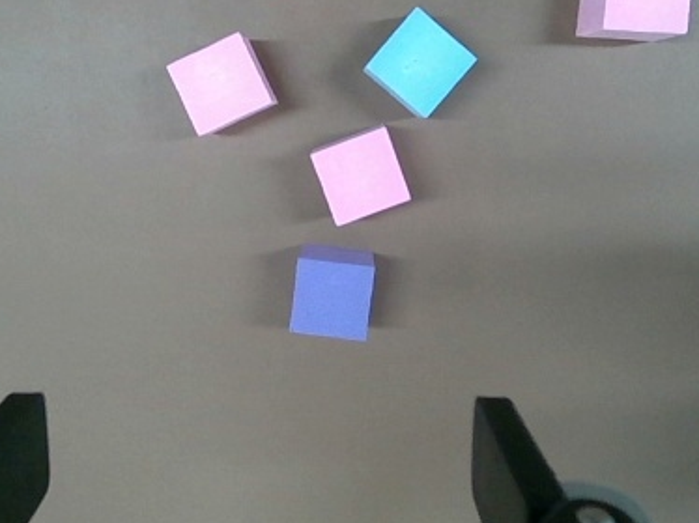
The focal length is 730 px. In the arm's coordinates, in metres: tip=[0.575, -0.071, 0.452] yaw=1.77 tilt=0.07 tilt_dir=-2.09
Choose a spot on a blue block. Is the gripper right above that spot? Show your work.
Blue block: pixel (421, 62)
Where the gripper would land: (321, 214)
Gap right in the image ≈ 0.079 m
Gap up in the image ≈ 0.121 m
Image right, in the arm's axes = (cos(yaw), sin(yaw)) = (cos(1.77), sin(1.77)) = (-0.198, 0.980)
Image up, in the arm's axes = (-sin(yaw), cos(yaw)) = (-0.980, -0.198)
Move = gap right × image right + gap up × image up = 0.079 × (-0.198, 0.980) + 0.121 × (-0.980, -0.198) = (-0.134, 0.053) m
Goal = tip + move = (0.575, -0.071) + (-0.134, 0.053) = (0.441, -0.018) m
Distance to move = √((-0.134)² + 0.053²) = 0.144 m
Lined up (within 0.02 m)? 0.144 ≥ 0.02, so no
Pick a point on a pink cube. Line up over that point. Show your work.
Pink cube: pixel (221, 83)
Where the gripper would land: (321, 214)
Gap right in the image ≈ -0.073 m
Gap up in the image ≈ 0.110 m
Image right, in the arm's axes = (cos(yaw), sin(yaw)) = (cos(1.77), sin(1.77)) = (-0.198, 0.980)
Image up, in the arm's axes = (-sin(yaw), cos(yaw)) = (-0.980, -0.198)
Move = gap right × image right + gap up × image up = -0.073 × (-0.198, 0.980) + 0.110 × (-0.980, -0.198) = (-0.093, -0.093) m
Goal = tip + move = (0.575, -0.071) + (-0.093, -0.093) = (0.482, -0.164) m
Distance to move = √((-0.093)² + (-0.093)²) = 0.132 m
Lined up before moving (within 0.02 m)? 0.132 ≥ 0.02, so no
